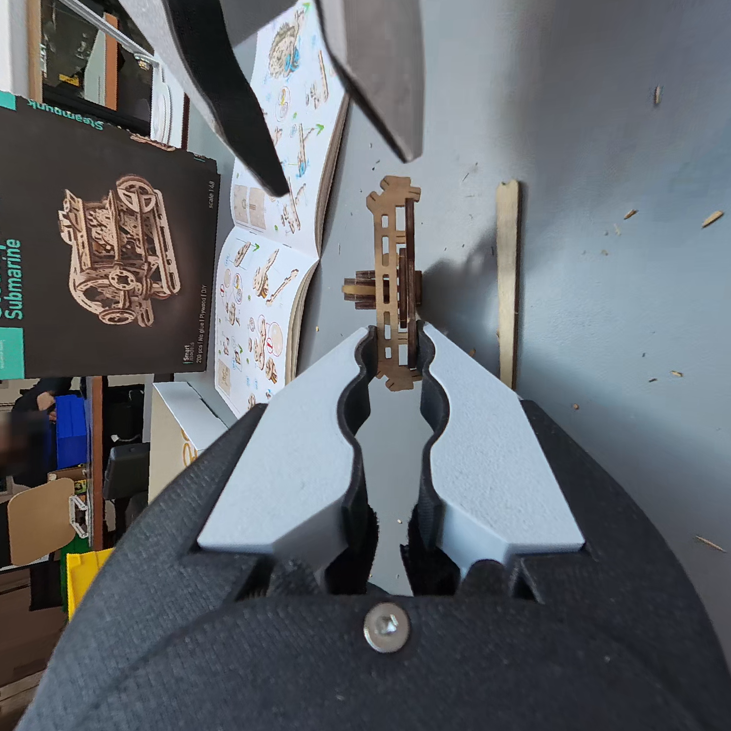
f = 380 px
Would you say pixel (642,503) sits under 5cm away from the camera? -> No
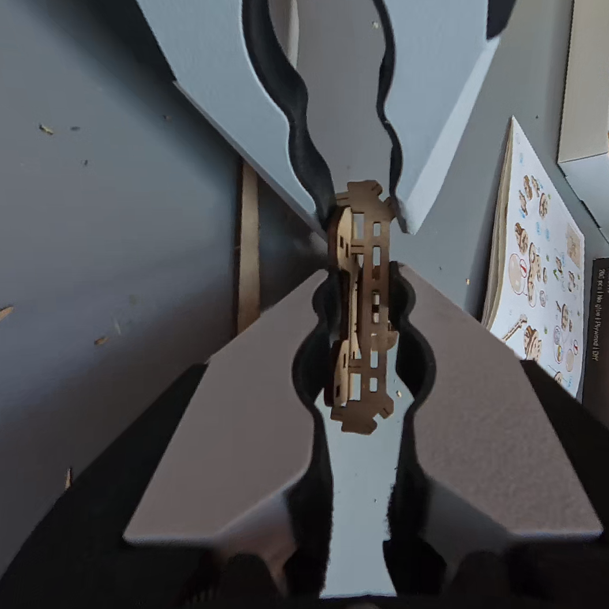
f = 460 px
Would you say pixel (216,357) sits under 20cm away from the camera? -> Yes
